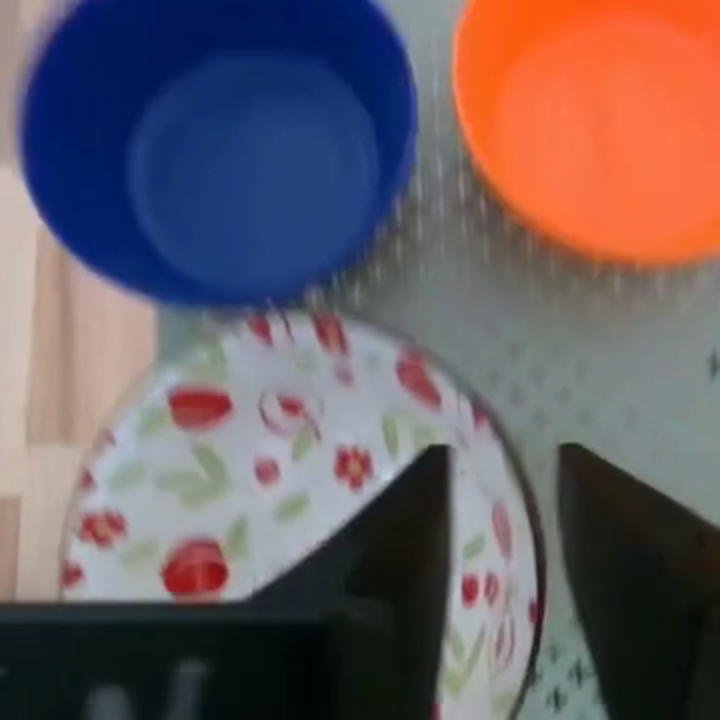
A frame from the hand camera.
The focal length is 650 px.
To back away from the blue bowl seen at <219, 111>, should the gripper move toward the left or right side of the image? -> right
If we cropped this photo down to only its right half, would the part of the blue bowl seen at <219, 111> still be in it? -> no
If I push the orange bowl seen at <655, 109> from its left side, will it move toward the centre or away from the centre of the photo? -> away from the centre
